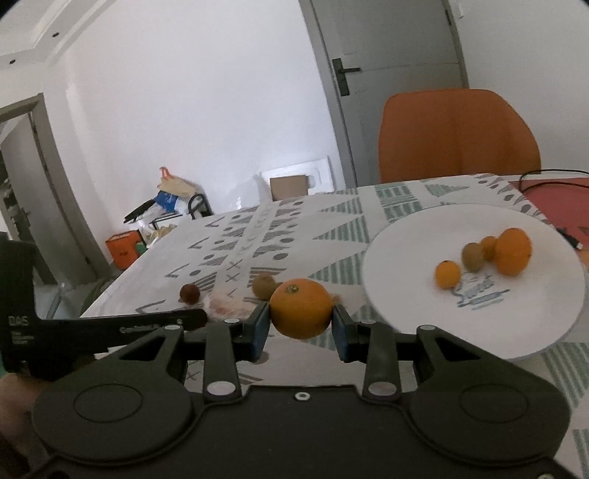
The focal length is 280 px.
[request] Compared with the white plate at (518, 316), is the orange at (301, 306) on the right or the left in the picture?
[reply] Left
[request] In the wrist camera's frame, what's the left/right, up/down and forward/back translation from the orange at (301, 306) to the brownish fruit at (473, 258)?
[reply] Right: 0.154m, then up: 0.015m, then forward: 0.092m
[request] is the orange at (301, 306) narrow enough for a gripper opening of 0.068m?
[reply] Yes
